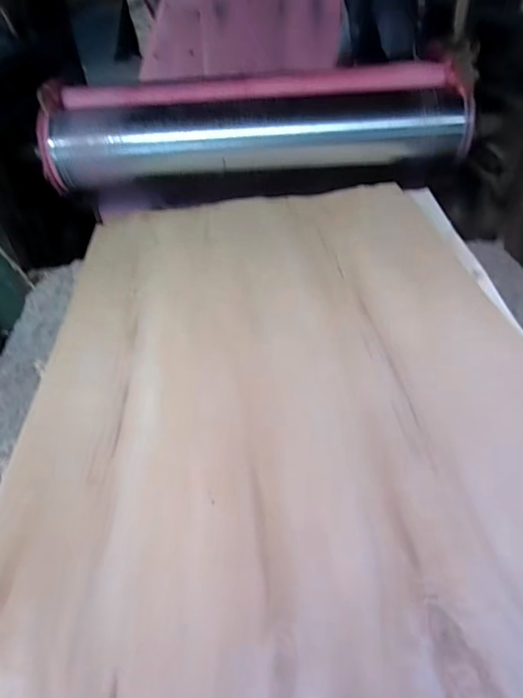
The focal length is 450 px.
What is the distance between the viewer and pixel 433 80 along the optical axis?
3.892 ft

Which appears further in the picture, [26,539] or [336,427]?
[336,427]

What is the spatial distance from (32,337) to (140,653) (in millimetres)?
783

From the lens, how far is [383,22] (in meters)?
1.704

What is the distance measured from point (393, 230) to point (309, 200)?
28.6cm

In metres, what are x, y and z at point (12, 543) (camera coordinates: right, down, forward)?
(-0.300, 0.234, 0.537)

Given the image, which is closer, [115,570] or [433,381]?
[115,570]

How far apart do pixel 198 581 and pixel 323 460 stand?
8.73 inches

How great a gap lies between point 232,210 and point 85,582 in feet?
3.042

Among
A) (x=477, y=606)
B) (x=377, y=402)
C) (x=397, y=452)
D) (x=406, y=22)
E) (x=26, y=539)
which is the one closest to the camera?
(x=477, y=606)

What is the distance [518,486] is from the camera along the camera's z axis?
576mm

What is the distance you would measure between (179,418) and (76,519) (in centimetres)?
20.4

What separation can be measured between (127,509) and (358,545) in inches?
11.58

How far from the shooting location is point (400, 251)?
990mm

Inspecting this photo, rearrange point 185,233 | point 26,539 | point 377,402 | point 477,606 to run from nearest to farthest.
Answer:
point 477,606 < point 26,539 < point 377,402 < point 185,233

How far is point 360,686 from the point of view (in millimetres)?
411

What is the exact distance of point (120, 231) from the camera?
114.0 centimetres

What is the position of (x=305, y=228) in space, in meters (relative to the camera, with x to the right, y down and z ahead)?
(0.107, -0.295, 1.095)

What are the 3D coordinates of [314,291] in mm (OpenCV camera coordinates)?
(107, -115, 898)

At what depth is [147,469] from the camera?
62.9cm

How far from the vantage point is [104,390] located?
761 mm

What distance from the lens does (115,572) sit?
51.1cm

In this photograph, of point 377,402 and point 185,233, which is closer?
point 377,402
